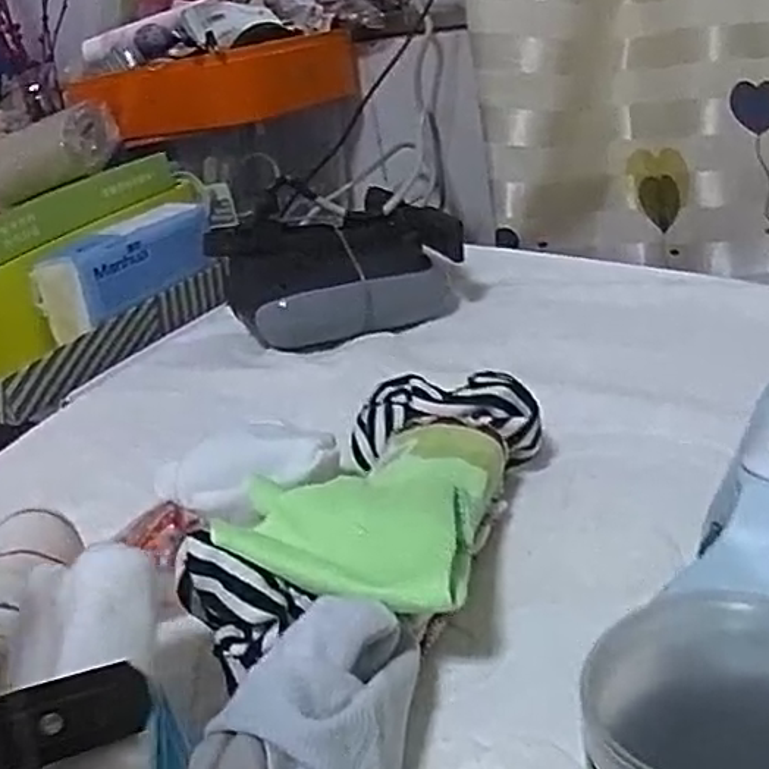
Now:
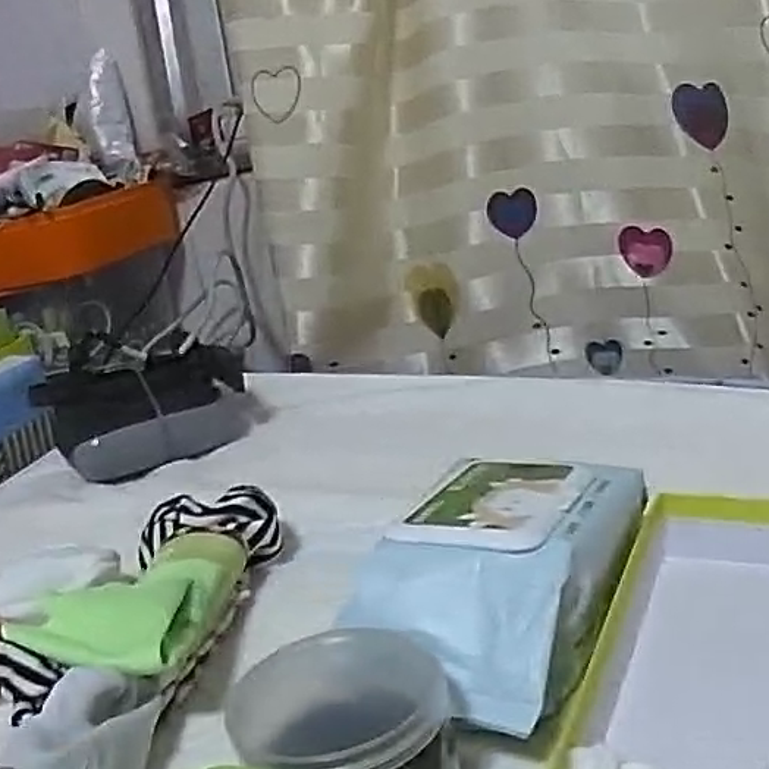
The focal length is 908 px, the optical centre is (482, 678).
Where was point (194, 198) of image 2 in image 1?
[383, 53]
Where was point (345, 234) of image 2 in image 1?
[567, 103]
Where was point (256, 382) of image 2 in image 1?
[472, 253]
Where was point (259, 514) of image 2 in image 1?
[519, 409]
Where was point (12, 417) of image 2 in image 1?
[173, 268]
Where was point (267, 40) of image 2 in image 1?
out of view
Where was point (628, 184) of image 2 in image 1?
out of view
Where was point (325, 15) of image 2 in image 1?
out of view
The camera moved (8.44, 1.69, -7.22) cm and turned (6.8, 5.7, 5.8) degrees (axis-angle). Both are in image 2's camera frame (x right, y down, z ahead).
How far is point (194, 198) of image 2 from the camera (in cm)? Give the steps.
In image 1: (383, 53)
Lens distortion: too large to triangulate
Estimated depth ≈ 90.2 cm
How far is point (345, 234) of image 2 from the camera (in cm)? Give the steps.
In image 1: (567, 103)
Lens distortion: too large to triangulate
Estimated depth ≈ 73.9 cm
